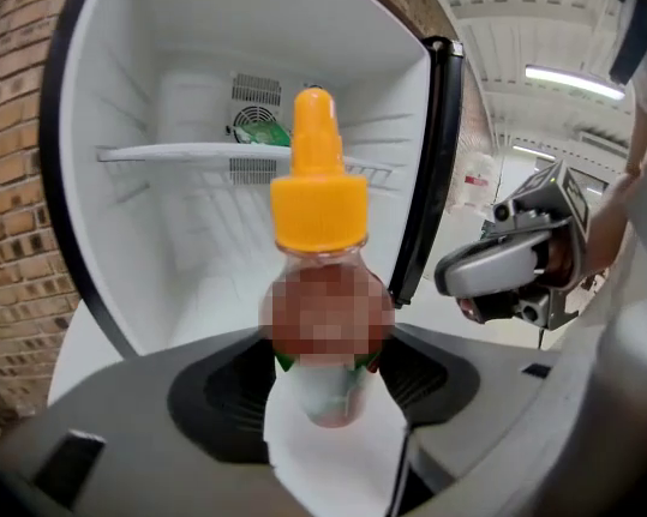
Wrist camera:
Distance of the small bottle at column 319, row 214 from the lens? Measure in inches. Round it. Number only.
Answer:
3
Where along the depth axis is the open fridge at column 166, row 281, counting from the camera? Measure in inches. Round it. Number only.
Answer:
8
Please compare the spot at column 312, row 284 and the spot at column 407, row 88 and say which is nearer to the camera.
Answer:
spot at column 312, row 284
